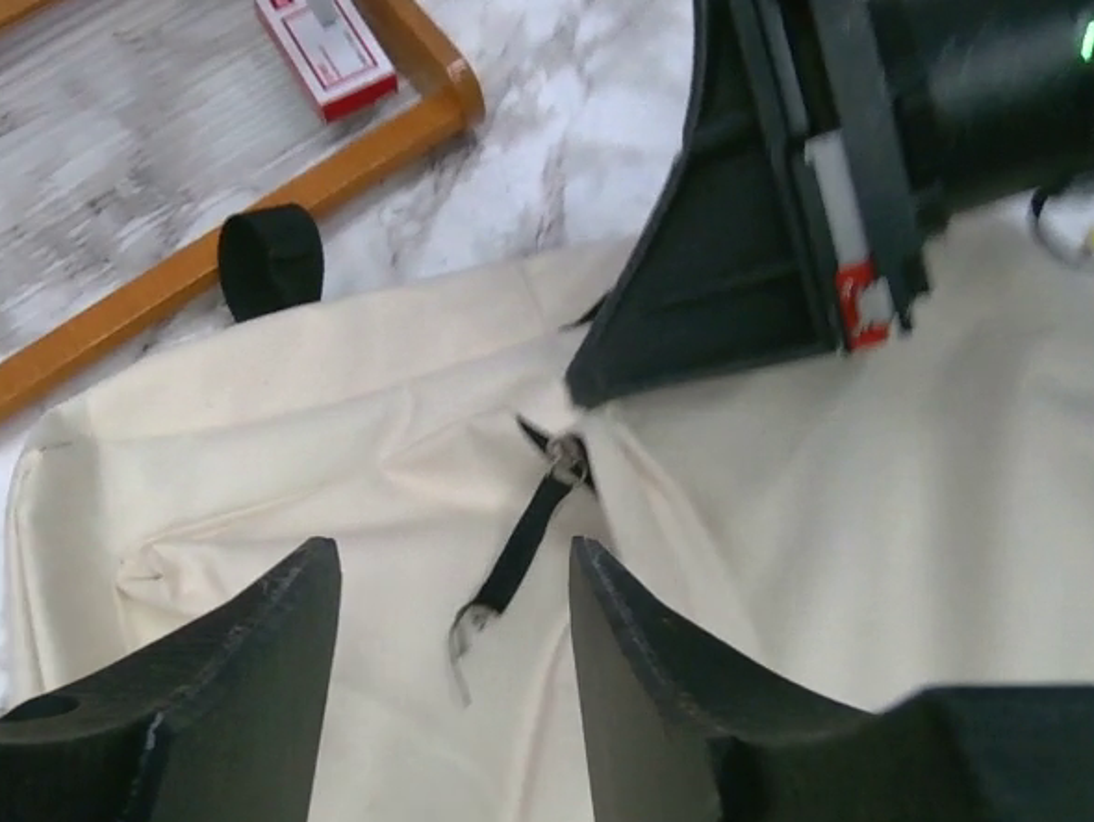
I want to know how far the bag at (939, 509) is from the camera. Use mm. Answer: About 266 mm.
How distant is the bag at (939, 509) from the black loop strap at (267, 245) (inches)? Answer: About 10.0 in.
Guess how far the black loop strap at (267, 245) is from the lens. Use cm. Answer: About 30.2 cm.
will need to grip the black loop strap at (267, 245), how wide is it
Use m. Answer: About 0.043 m.
